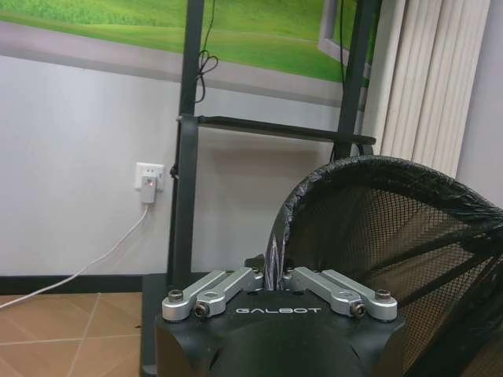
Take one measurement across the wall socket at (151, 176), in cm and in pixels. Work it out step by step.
Actual span ≈ 8.8 cm
Opposite edges: (135, 176), (164, 177)
Apparent span = √((164 − 135)² + (177 − 176)²) = 29 px
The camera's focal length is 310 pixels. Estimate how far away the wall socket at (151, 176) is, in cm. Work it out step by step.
Distance from the camera = focal length × actual span ÷ apparent span = 310 × 8.8 ÷ 29 = 94.1 cm
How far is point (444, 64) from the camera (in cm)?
103.0
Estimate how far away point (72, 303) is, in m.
0.931
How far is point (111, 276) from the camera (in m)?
1.008
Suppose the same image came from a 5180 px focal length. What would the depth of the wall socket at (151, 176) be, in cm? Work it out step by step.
Distance from the camera = focal length × actual span ÷ apparent span = 5180 × 8.8 ÷ 29 = 1571.9 cm
